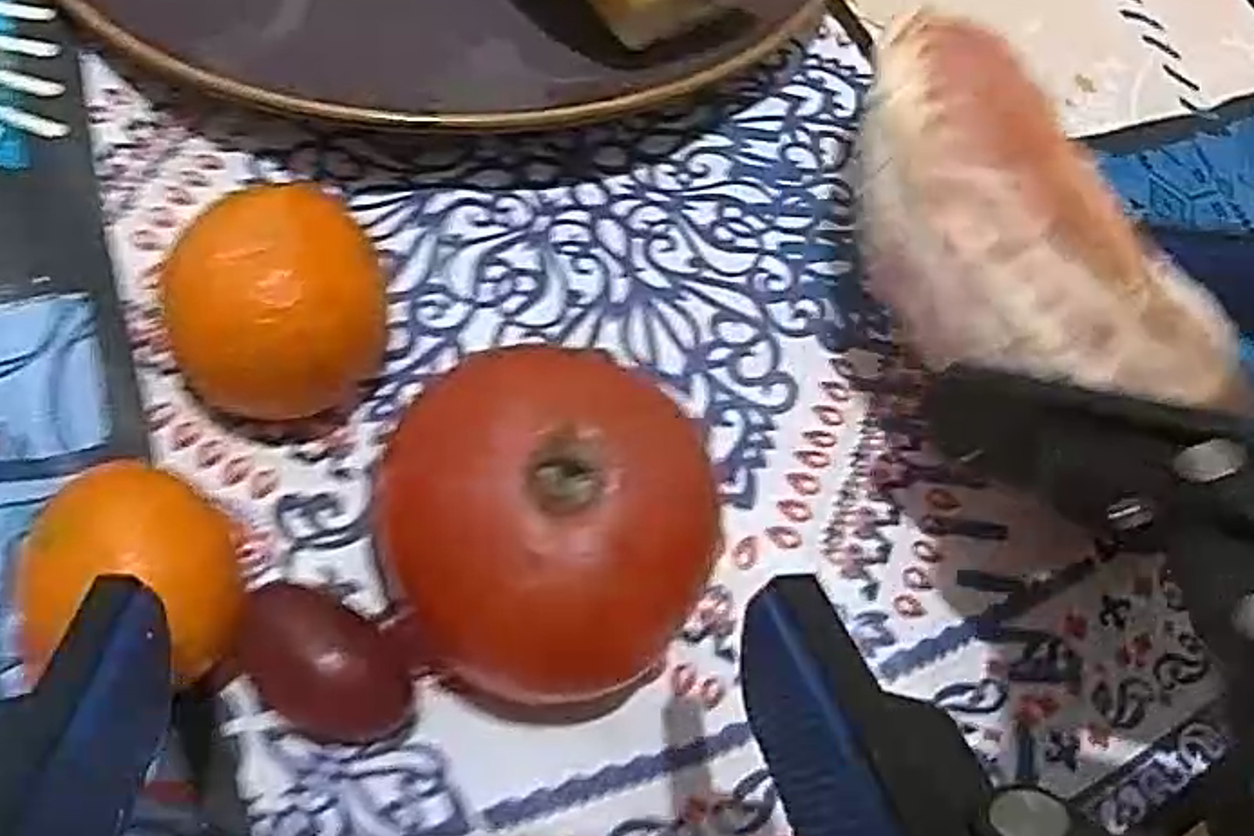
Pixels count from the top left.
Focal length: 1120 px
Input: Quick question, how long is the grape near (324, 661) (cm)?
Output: close to 2.7 centimetres
